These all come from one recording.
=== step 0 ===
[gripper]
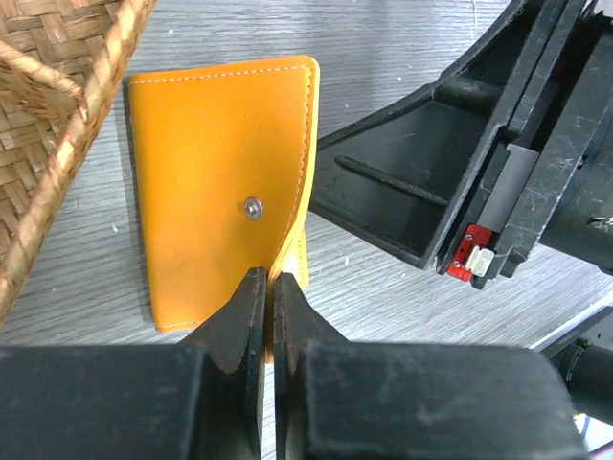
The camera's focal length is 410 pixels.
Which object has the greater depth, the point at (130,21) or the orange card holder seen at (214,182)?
the orange card holder seen at (214,182)

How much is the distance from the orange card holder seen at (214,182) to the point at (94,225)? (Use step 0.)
5.4 centimeters

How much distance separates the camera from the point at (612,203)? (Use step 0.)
13.4 centimeters

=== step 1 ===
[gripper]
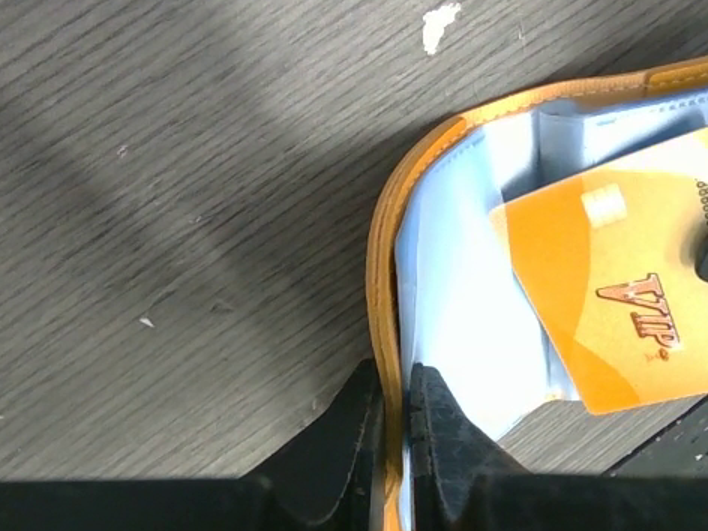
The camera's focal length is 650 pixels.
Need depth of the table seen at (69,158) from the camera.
11.5 centimeters

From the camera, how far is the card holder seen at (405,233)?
13.3 centimeters

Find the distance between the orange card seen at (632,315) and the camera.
15.9 centimeters

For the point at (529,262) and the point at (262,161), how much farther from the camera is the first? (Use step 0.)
21.6 centimeters

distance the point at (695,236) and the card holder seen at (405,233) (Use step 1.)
7.0 centimeters

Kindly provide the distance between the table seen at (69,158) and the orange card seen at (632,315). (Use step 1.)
13.0 centimeters

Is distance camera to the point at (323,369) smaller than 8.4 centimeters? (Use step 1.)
no

